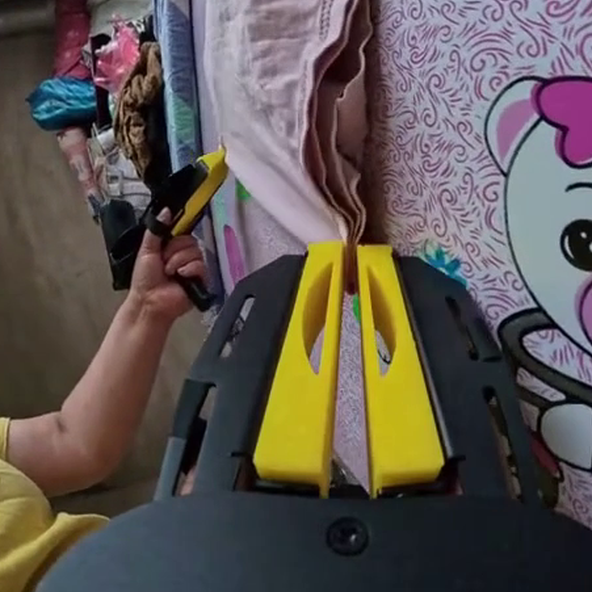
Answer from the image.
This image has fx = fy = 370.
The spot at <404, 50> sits 12 centimetres from the camera.
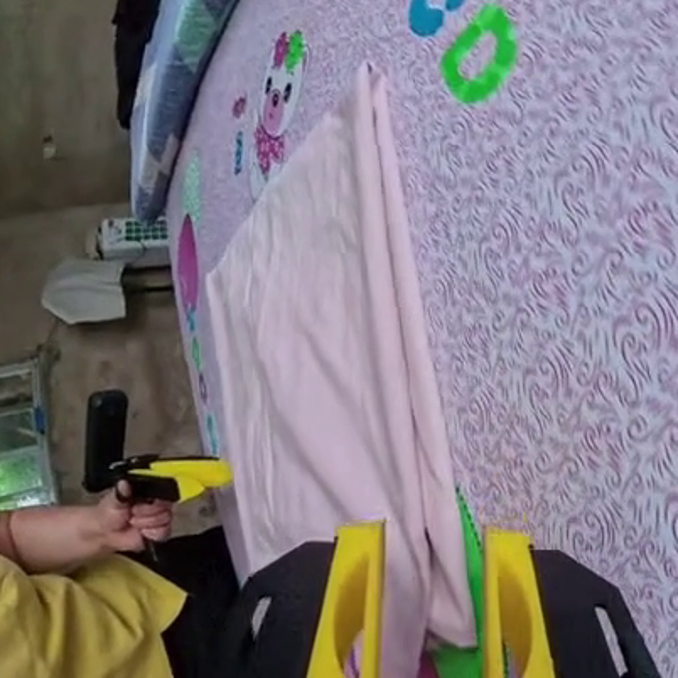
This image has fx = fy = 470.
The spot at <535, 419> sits 15 centimetres from the camera.
